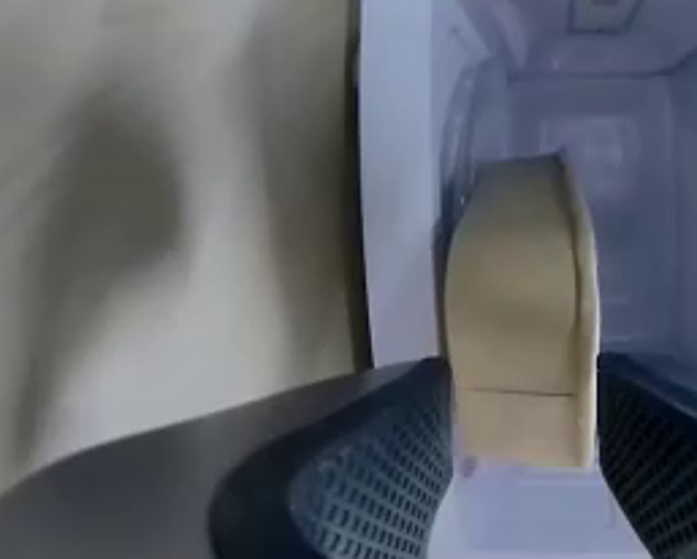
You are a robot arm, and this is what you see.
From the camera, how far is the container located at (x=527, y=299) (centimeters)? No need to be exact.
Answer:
11
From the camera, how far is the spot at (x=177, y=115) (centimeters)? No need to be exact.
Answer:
11
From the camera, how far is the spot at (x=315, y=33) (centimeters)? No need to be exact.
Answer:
15
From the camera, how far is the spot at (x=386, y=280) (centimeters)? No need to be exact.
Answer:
18
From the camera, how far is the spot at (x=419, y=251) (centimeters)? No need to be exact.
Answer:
17
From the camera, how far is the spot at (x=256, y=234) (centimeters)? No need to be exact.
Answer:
15
